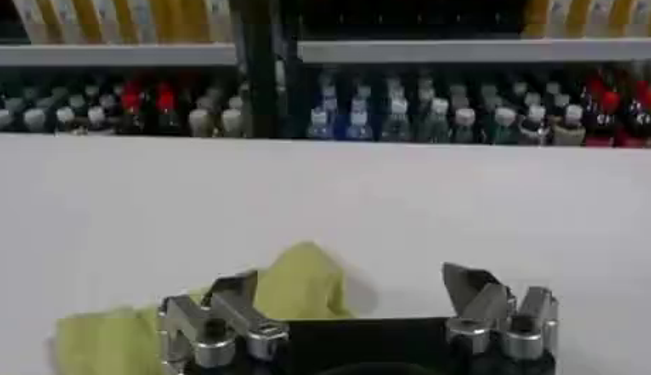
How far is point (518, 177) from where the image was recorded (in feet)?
1.179

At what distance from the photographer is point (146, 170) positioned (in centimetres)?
38.4

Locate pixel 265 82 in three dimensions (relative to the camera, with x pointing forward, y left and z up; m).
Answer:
(0.835, 0.106, 0.186)

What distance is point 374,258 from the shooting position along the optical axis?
0.954ft

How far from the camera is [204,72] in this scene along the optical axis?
1112 millimetres

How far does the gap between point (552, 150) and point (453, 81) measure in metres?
0.748

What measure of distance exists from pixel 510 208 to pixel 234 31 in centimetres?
63.0

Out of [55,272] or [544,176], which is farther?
[544,176]

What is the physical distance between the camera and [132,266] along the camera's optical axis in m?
0.290

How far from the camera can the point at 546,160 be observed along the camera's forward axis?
37.9 centimetres

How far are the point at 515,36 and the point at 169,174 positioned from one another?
729mm

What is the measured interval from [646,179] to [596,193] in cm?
5.1

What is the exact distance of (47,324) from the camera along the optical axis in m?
0.254

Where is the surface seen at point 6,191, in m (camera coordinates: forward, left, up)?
(0.365, 0.244, -0.003)

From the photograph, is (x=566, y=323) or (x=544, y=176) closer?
(x=566, y=323)

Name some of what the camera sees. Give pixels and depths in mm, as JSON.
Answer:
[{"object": "raised sleeve", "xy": [302, 282], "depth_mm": 267}]

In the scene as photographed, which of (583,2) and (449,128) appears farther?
(449,128)

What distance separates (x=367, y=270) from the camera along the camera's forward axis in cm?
28.1
